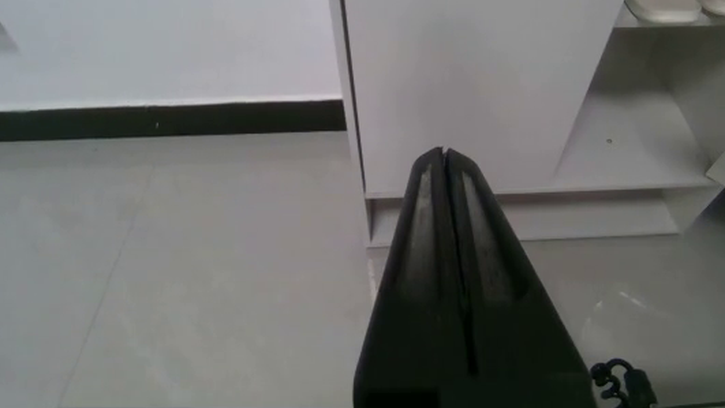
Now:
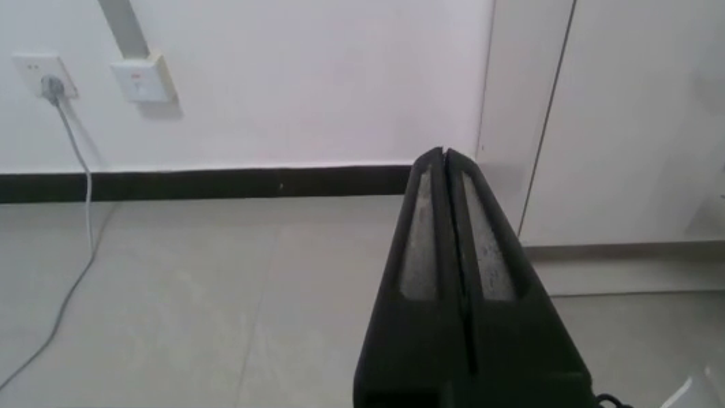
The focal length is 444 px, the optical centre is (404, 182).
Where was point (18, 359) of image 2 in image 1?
out of view
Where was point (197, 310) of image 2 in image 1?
[47, 259]
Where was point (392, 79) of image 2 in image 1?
[243, 2]
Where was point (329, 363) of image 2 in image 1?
[173, 316]
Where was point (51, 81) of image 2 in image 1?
out of view
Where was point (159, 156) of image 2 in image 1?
[8, 93]
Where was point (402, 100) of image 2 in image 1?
[261, 27]
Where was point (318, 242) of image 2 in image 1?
[187, 186]
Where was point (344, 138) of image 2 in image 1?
[208, 71]
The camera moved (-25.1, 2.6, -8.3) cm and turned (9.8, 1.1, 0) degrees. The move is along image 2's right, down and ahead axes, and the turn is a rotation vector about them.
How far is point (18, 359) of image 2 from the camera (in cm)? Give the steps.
In image 1: out of view, so can't triangulate
Estimated depth ≈ 71.2 cm
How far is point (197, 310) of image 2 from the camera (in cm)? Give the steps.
In image 1: (47, 259)
Lens distortion: small
With the camera's turn undone = (47, 259) rotated by (-9.8, -1.1, 0) degrees = (16, 342)
Shift in x = 16 - 197 = -181 px
Pixels from centre = 16 - 404 = -388 px
Depth = (focal length * move right - pixels from centre * move ahead) / shift = (444 * (-25.1) - (-388) * (-8.3)) / (-181) = (-11144.4 - 3220.4) / (-181) = -14364.8 / (-181) = 79.4 cm
